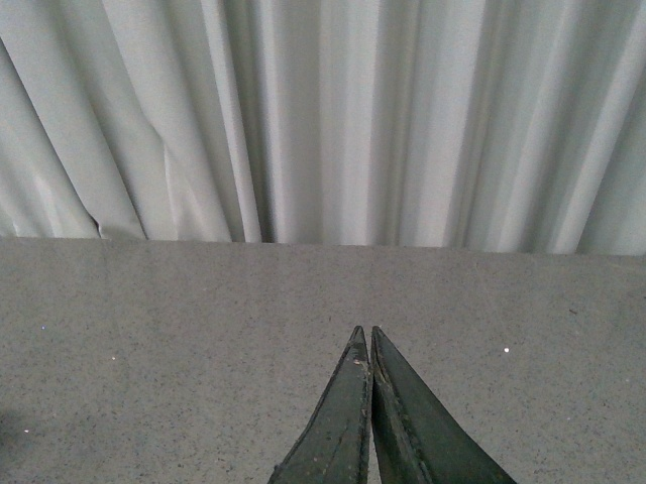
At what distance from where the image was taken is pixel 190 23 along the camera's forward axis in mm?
542

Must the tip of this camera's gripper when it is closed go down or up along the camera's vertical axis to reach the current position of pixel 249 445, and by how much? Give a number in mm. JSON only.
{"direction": "down", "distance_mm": 164}

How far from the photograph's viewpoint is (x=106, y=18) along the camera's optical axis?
1.752 ft

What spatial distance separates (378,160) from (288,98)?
164mm

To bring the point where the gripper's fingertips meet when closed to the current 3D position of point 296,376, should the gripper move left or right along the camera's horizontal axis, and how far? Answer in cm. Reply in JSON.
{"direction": "left", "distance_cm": 3.8}

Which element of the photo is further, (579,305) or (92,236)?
(92,236)

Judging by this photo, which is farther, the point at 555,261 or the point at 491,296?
the point at 555,261

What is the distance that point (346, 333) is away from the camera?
50.4 centimetres

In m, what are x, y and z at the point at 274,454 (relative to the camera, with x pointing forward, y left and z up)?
(0.366, 0.045, -0.190)

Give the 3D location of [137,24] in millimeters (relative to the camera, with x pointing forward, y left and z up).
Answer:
(501, 234, 280)

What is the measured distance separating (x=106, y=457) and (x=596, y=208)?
0.757m

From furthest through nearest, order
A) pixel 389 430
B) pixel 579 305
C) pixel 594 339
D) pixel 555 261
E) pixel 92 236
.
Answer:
pixel 92 236 > pixel 555 261 > pixel 579 305 > pixel 594 339 > pixel 389 430

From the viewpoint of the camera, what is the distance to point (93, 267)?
0.637m

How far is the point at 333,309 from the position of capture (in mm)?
546

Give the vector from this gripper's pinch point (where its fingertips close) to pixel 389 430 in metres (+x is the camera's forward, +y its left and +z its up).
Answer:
(-0.025, -0.005, -0.012)

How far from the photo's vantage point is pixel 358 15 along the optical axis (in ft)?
1.727

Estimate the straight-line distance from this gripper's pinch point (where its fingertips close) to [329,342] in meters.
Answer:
0.401

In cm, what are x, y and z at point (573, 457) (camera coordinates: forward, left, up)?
(36.2, -22.8, -19.2)

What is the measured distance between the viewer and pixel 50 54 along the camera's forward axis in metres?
0.540

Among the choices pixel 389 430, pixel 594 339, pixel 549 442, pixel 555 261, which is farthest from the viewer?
pixel 555 261

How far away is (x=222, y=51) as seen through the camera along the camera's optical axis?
530 millimetres

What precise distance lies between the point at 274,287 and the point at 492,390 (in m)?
0.314

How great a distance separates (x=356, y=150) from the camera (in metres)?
0.622

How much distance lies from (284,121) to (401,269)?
0.288m

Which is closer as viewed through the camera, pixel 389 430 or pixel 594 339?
pixel 389 430

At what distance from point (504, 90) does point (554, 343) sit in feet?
1.193

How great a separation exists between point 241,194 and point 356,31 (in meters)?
0.292
